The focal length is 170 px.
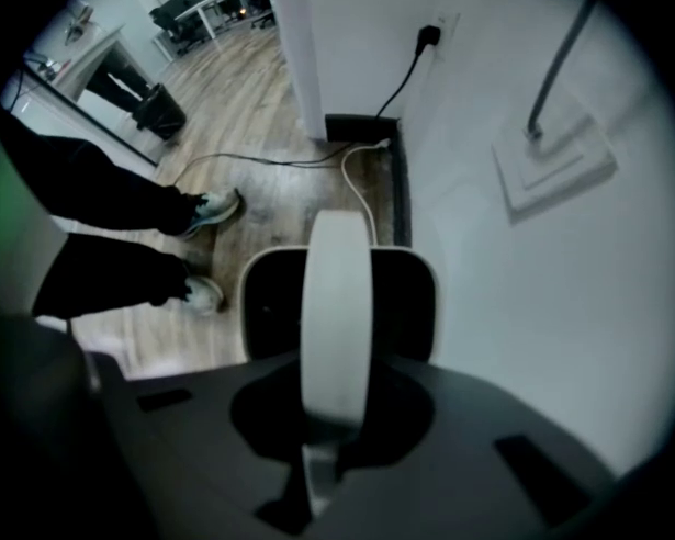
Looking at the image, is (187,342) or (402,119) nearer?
(402,119)

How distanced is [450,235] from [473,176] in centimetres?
7.8

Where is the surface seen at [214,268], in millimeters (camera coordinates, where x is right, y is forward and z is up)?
(-367, 427, 3)

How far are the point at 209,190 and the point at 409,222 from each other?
63.6 cm

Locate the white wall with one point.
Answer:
(498, 318)

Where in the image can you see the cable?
[267, 160]

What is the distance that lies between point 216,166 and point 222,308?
0.506 meters

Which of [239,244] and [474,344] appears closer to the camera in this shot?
[474,344]

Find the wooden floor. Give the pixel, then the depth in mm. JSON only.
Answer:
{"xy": [256, 197], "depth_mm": 439}

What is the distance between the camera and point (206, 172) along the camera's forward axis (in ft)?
1.511

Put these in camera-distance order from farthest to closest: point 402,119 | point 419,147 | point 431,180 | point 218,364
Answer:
1. point 218,364
2. point 402,119
3. point 419,147
4. point 431,180

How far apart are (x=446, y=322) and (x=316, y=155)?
1.740 feet

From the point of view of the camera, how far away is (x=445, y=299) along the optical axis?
0.193 metres

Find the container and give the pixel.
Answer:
(404, 306)

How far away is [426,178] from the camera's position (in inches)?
9.78

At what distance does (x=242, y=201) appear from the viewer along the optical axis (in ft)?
1.444

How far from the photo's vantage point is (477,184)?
0.130m

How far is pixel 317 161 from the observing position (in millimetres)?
440

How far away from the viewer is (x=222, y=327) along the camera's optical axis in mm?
413

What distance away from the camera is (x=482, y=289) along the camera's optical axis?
0.130 metres

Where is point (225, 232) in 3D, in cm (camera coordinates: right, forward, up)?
(-33.7, 43.4, 11.3)
